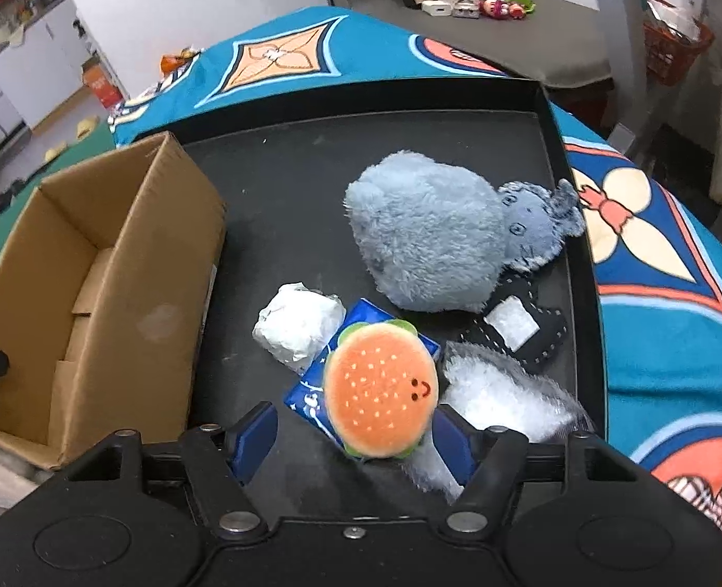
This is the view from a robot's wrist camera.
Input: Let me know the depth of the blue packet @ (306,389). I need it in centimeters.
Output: 18.9 centimeters
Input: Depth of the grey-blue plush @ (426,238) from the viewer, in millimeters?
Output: 163 millimeters
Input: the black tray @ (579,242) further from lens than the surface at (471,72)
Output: no
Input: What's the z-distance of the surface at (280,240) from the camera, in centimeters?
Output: 26.4 centimeters
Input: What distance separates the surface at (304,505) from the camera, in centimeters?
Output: 17.9 centimeters
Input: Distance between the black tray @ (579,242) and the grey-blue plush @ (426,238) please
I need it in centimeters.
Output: 10.2 centimeters
